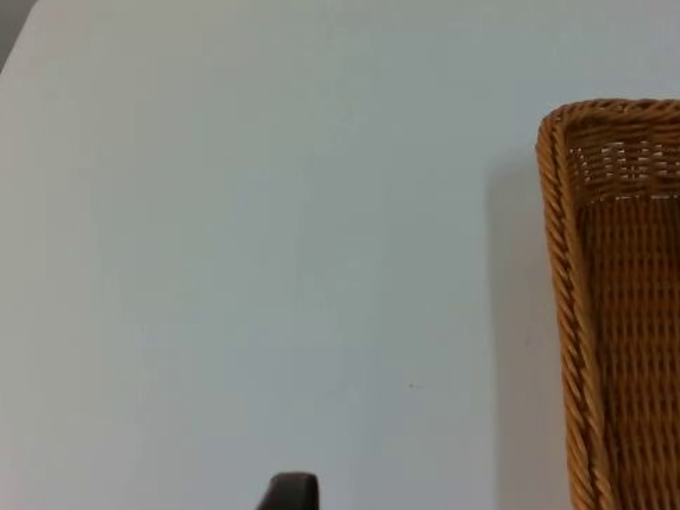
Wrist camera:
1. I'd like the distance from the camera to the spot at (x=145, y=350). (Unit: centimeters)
49.0 cm.
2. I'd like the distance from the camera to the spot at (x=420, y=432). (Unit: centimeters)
44.5 cm.
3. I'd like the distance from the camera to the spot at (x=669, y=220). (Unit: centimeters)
52.1 cm.
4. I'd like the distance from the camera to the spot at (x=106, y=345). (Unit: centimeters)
49.3 cm.
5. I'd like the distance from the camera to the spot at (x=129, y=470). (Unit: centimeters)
43.7 cm.
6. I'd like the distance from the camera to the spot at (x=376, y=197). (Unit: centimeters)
57.0 cm.
